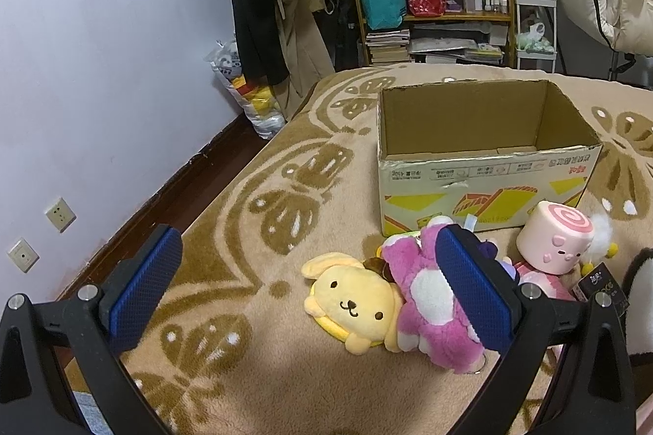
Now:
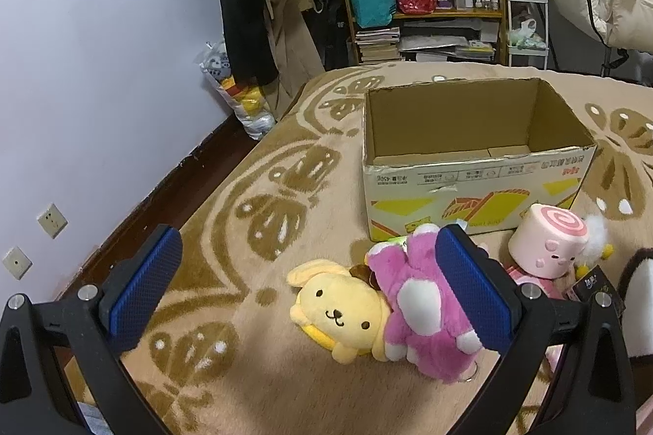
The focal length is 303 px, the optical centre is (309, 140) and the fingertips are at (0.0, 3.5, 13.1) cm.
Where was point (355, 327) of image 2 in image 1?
[369, 318]
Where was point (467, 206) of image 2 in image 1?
[477, 202]
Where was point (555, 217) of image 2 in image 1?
[562, 214]
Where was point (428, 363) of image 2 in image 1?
[440, 353]
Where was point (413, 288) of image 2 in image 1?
[426, 278]
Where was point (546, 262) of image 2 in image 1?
[553, 257]
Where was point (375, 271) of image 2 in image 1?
[389, 262]
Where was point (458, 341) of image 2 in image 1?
[469, 330]
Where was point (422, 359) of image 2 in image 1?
[433, 349]
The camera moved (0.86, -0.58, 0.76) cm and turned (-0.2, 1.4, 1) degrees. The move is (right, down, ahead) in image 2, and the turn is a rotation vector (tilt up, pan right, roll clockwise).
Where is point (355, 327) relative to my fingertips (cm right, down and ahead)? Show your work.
In image 1: (369, 318)
Lens distortion: too large to triangulate
Estimated depth: about 19.1 cm
Right of the camera: about 3.4 cm
Down from the camera: about 13.9 cm
From the fingertips = (right, down, depth) - fingertips = (3.4, 13.9, 19.1) - (0.0, 3.5, 13.1) = (3.4, 10.4, 6.0) cm
Between the fingers? no
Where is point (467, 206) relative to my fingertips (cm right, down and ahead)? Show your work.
In image 1: (477, 202)
Lens distortion: too large to triangulate
Estimated depth: about 25.3 cm
Right of the camera: about 15.0 cm
Down from the camera: about 6.3 cm
From the fingertips = (right, down, depth) - fingertips = (15.0, 6.3, 25.3) - (0.0, 3.5, 13.1) = (15.0, 2.8, 12.2) cm
Between the fingers? no
